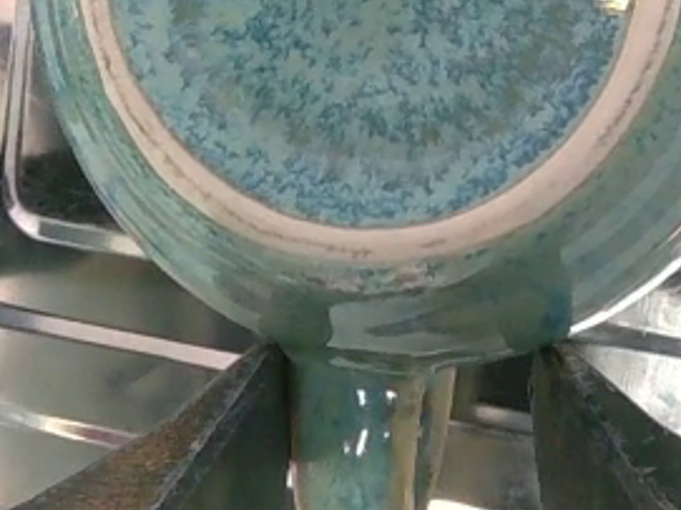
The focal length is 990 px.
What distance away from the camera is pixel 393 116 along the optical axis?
0.113 metres

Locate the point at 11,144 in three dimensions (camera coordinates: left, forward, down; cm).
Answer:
(7.2, 22.2, -2.5)

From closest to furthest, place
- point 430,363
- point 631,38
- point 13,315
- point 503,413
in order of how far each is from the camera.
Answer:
point 631,38 < point 430,363 < point 503,413 < point 13,315

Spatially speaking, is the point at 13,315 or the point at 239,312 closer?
the point at 239,312

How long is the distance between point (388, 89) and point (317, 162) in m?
0.012

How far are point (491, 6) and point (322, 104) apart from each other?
0.073ft

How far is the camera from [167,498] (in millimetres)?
90

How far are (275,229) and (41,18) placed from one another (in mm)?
42

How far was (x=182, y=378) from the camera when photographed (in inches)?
8.62

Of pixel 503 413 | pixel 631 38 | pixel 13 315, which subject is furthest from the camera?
pixel 13 315

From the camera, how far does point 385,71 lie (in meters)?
0.113

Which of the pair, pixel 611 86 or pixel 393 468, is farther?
pixel 393 468

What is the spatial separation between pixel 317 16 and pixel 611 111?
35 mm

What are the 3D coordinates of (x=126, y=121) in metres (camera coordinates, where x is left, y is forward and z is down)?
(0.025, 0.120, -0.016)

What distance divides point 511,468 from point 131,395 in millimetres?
85

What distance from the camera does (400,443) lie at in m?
0.138

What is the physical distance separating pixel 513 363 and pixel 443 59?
102 millimetres

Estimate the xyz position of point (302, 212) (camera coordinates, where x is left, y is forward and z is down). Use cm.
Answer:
(0.4, 11.5, -0.5)

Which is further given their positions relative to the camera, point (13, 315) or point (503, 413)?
point (13, 315)

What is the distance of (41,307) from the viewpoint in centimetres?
22.5

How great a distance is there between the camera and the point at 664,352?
0.635 ft

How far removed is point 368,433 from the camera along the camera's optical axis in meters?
0.137

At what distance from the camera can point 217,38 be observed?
11.6cm
